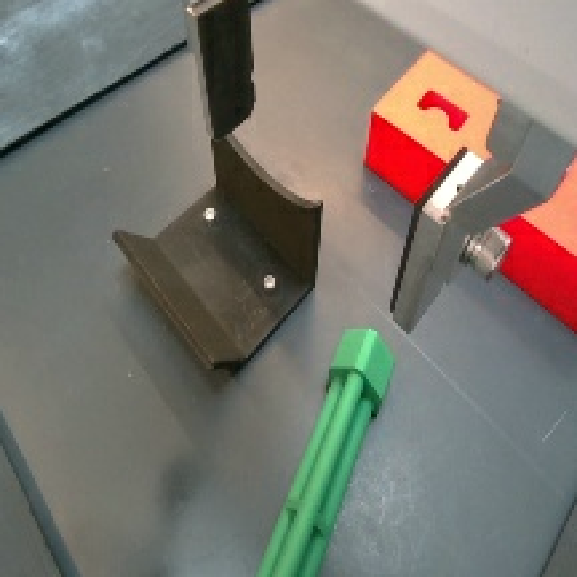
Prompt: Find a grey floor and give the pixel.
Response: (519,471)

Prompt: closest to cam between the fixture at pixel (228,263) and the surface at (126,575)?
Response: The surface at (126,575)

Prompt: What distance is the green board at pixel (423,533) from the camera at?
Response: Not found

